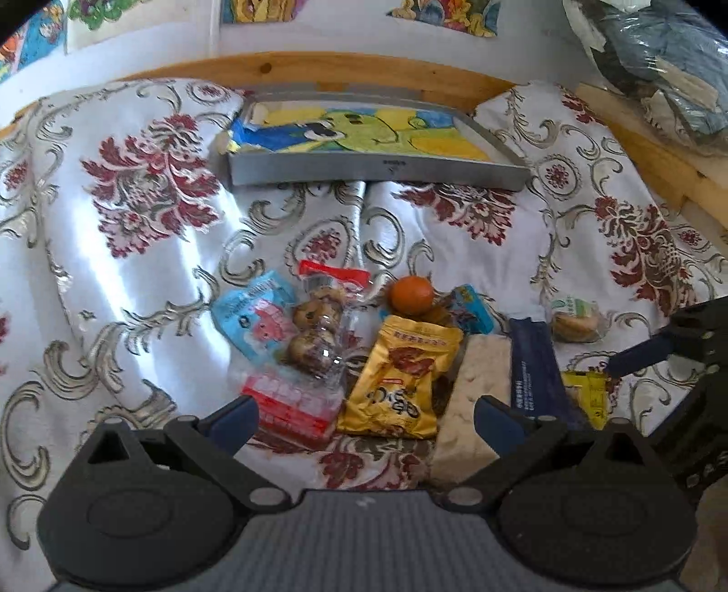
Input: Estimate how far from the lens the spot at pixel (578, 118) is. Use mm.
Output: 384
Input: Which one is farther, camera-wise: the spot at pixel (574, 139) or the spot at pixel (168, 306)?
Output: spot at pixel (574, 139)
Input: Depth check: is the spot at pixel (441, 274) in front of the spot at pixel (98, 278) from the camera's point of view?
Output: no
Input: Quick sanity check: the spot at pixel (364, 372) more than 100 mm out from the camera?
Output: yes
